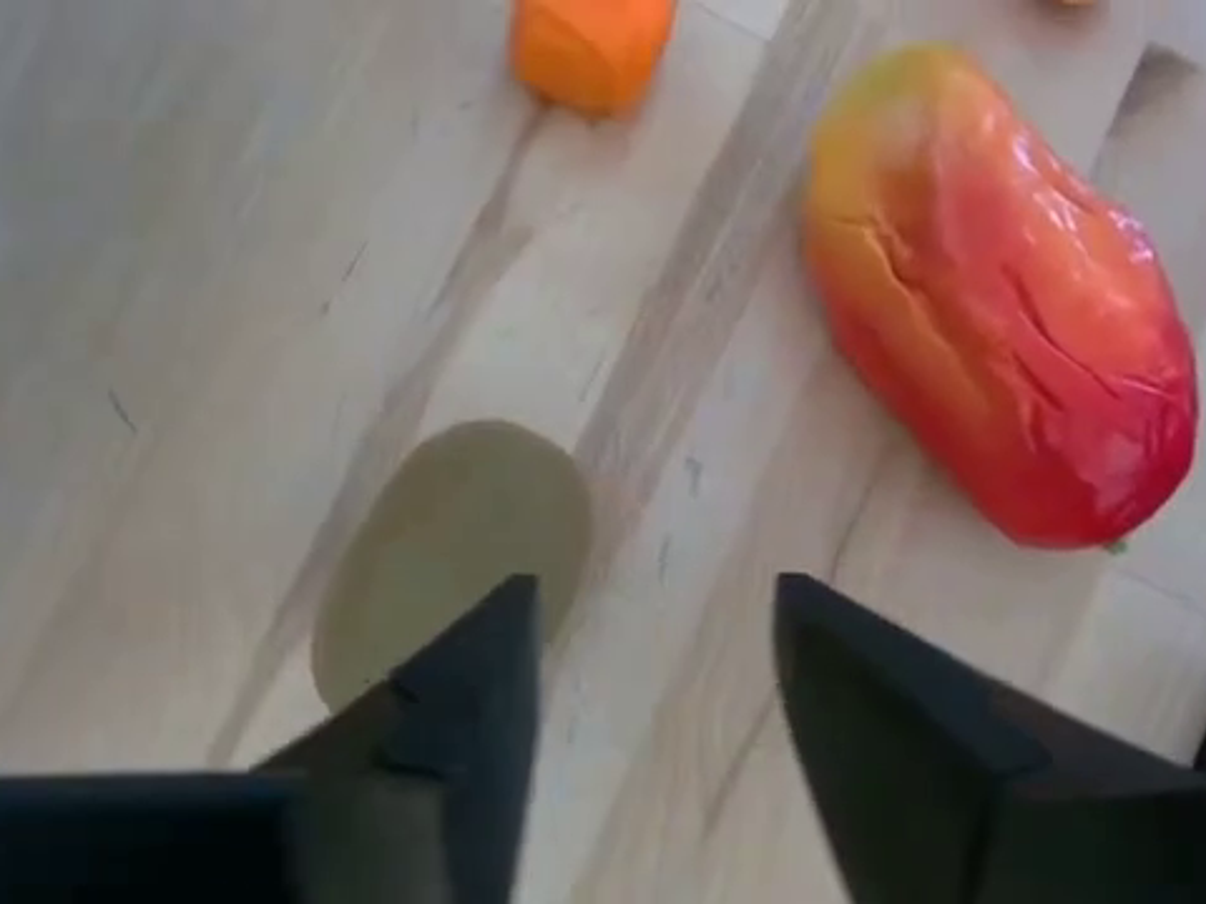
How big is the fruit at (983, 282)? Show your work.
Actual span ≈ 11.1 cm
Edge pixels: (827, 110), (1172, 491)
Span in the image = √((1172 - 827)² + (491 - 110)²) = 514 px
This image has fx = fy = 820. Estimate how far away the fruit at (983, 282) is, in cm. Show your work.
Distance from the camera = focal length · actual span / span in the image = 820 · 11.1 / 514 = 17.7 cm
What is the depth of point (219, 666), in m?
0.19
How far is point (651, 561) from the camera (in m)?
0.20
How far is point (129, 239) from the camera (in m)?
0.19
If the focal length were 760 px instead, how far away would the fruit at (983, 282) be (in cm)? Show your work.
Distance from the camera = focal length · actual span / span in the image = 760 · 11.1 / 514 = 16.4 cm
